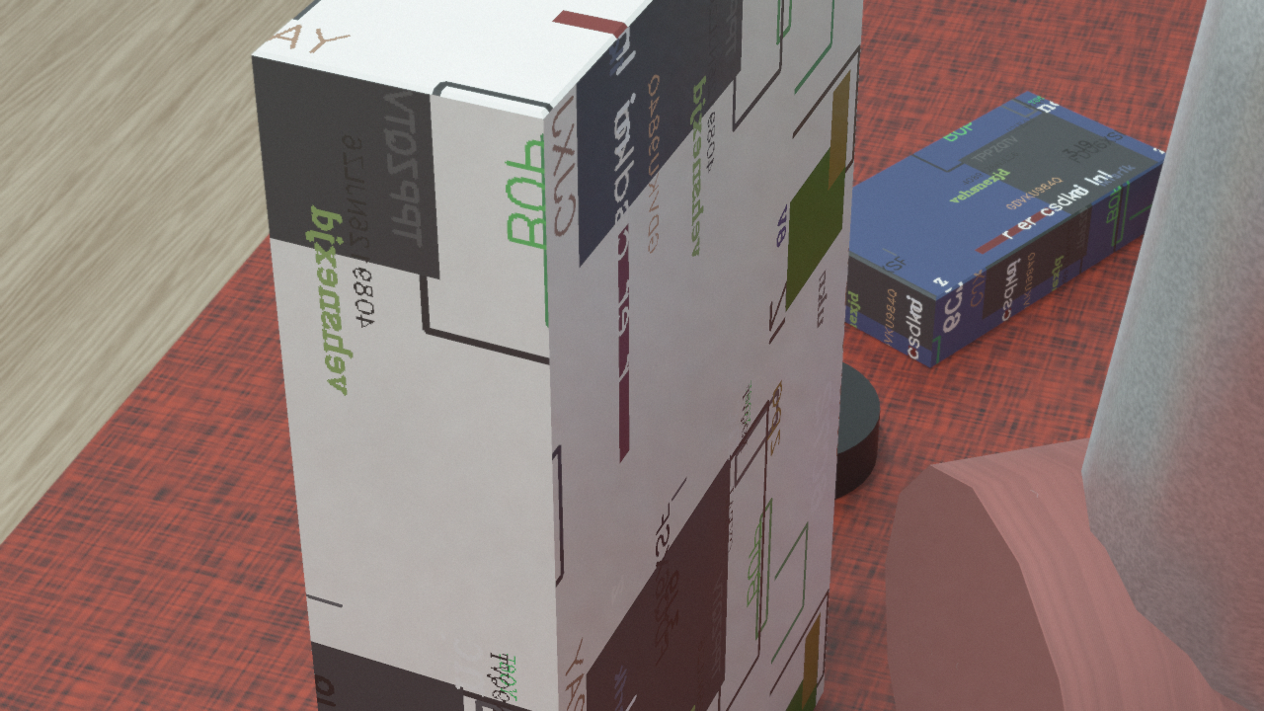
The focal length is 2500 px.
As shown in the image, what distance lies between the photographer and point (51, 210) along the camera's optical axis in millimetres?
2569

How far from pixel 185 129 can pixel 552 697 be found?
225.0 cm

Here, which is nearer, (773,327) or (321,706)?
(321,706)

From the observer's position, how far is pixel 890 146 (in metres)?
1.010

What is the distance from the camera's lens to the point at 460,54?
1.510 feet

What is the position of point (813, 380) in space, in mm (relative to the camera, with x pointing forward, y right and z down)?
(655, 47, 7)

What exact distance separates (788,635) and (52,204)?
2005 mm

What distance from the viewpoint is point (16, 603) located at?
783 mm

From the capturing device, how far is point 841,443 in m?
0.818

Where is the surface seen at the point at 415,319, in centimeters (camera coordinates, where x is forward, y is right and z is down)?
(48.1, -4.2, -0.7)

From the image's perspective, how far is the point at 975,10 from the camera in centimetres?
110.5

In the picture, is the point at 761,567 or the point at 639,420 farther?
the point at 761,567

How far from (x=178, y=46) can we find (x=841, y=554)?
2.175 metres

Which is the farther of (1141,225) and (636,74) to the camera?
(1141,225)

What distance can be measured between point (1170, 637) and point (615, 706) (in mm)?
163

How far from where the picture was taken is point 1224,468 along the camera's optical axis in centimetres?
40.3

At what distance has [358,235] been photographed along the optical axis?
475mm
